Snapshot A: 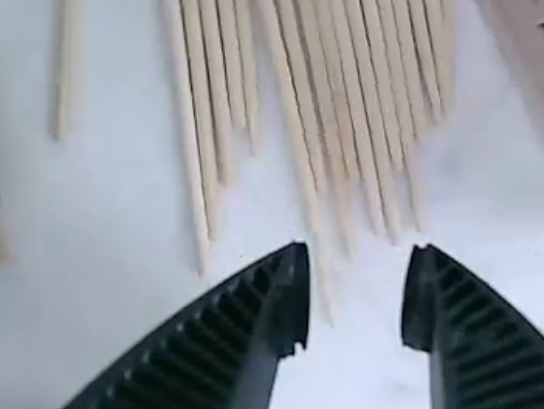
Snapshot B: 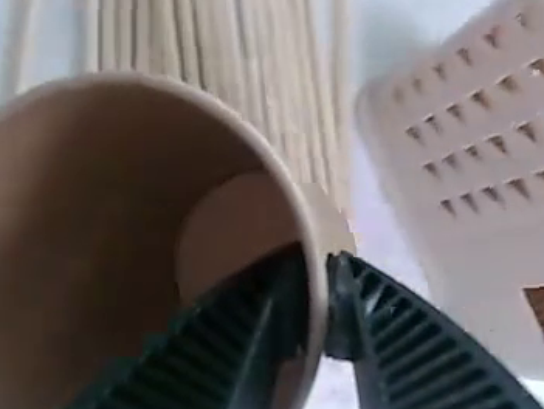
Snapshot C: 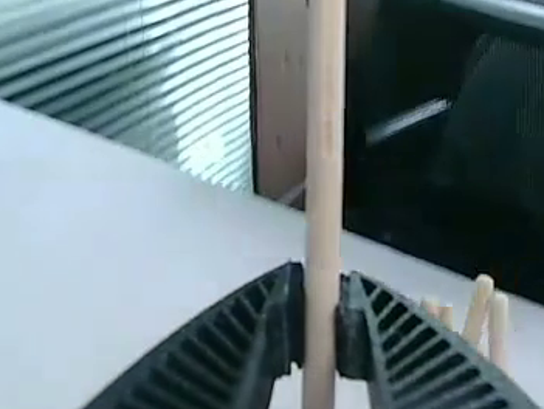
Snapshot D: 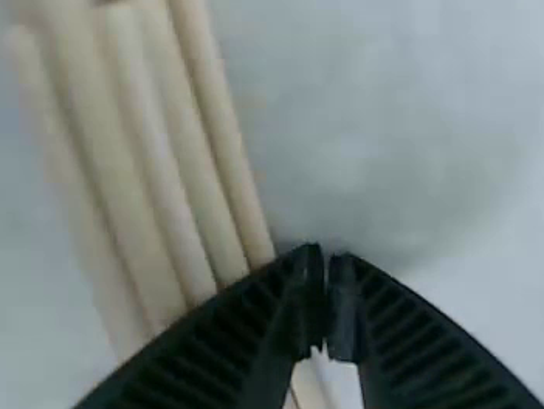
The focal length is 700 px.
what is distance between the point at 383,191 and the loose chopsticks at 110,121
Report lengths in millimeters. 48 mm
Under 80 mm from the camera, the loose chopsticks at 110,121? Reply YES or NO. NO
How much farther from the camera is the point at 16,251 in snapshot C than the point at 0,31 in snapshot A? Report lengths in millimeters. 260 mm
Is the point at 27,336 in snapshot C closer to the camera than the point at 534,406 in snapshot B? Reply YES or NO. NO
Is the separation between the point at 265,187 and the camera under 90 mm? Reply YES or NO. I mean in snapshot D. NO
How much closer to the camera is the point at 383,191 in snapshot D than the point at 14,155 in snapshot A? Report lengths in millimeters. 132 mm
